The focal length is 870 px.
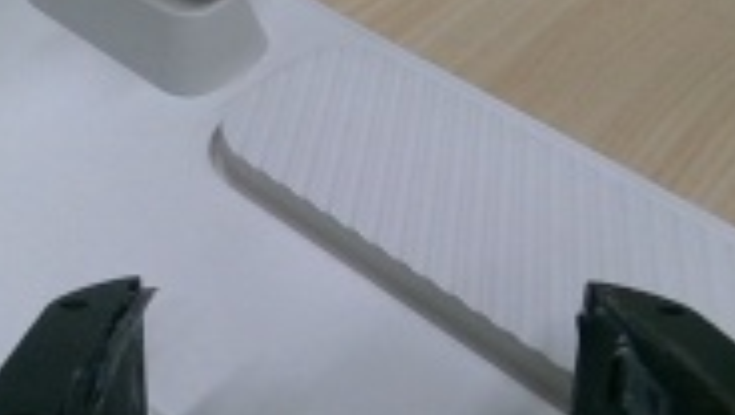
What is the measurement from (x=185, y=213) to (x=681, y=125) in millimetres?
105

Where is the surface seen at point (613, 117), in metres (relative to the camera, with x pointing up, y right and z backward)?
(0.018, 0.049, -0.184)

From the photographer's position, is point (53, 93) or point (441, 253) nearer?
point (441, 253)

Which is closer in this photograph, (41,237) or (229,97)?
(41,237)

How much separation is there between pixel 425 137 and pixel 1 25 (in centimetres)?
8.3

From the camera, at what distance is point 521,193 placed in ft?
0.442

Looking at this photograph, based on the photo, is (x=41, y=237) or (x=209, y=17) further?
(x=209, y=17)

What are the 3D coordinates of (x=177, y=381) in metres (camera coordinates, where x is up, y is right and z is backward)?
(-0.021, -0.023, -0.101)

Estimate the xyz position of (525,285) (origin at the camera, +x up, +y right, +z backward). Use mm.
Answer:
(-10, 20, -115)

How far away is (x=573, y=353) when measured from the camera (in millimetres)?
103

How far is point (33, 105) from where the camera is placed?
148mm

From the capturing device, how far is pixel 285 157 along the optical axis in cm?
13.6

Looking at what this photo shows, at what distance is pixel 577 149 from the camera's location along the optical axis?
0.469 ft

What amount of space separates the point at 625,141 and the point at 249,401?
0.107 m

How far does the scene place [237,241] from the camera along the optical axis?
0.431 ft

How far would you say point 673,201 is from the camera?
137 millimetres

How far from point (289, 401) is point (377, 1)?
125 millimetres

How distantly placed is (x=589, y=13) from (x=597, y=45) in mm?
13

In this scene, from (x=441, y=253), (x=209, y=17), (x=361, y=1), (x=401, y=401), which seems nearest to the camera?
(x=401, y=401)

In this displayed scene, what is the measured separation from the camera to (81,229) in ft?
0.405

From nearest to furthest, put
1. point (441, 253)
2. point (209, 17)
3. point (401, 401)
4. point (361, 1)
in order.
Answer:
point (401, 401)
point (441, 253)
point (209, 17)
point (361, 1)

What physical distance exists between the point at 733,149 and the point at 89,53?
0.125 m

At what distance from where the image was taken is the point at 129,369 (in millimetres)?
85
